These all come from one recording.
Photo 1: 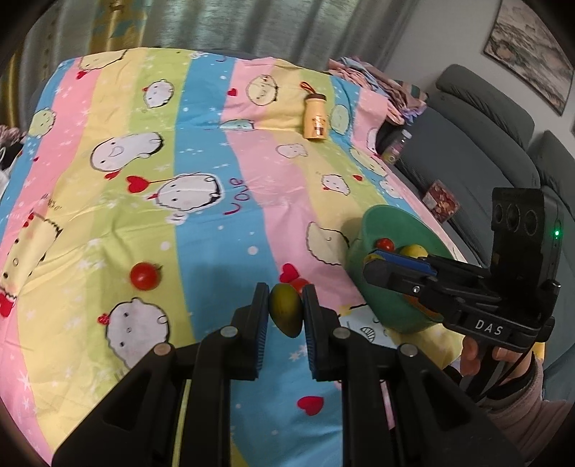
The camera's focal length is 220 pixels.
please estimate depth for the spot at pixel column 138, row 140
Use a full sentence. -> The range from the camera to the spot at pixel column 138, row 140 is 35.2 centimeters.
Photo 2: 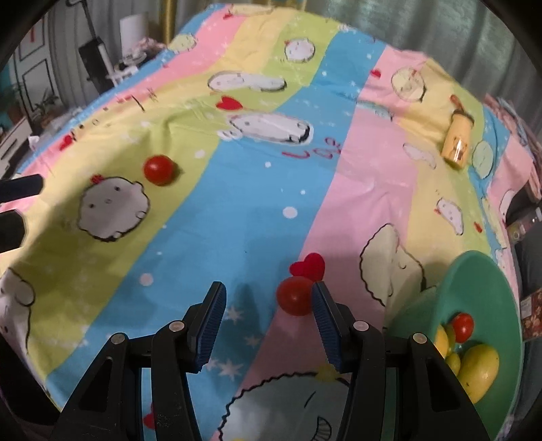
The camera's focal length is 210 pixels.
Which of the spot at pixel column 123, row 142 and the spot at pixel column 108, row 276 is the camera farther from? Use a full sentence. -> Between the spot at pixel column 123, row 142 and the spot at pixel column 108, row 276, the one lying at greater depth is the spot at pixel column 123, row 142.
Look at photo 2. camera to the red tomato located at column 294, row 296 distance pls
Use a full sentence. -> The red tomato located at column 294, row 296 lies at roughly 13.3 centimeters from the camera.
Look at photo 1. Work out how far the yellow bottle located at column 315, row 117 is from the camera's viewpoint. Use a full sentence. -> The yellow bottle located at column 315, row 117 has a depth from the camera of 55.1 centimeters.
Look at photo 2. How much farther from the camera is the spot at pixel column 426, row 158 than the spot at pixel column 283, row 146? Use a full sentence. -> Along the viewing axis, the spot at pixel column 426, row 158 lies beyond the spot at pixel column 283, row 146 by 8.6 centimeters.
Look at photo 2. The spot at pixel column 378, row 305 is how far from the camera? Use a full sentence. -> The image puts the spot at pixel column 378, row 305 at a depth of 12.2 centimeters.
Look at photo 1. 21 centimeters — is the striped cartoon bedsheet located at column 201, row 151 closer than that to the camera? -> No
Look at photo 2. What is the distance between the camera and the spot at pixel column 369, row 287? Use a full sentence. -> Along the camera's viewing axis, the spot at pixel column 369, row 287 is 13.5 centimeters out.
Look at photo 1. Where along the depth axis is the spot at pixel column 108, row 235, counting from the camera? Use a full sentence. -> From where the picture was taken, the spot at pixel column 108, row 235 is about 19.0 centimeters away.
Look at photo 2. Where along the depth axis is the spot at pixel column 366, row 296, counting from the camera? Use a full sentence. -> The range from the camera to the spot at pixel column 366, row 296 is 13.1 centimeters.
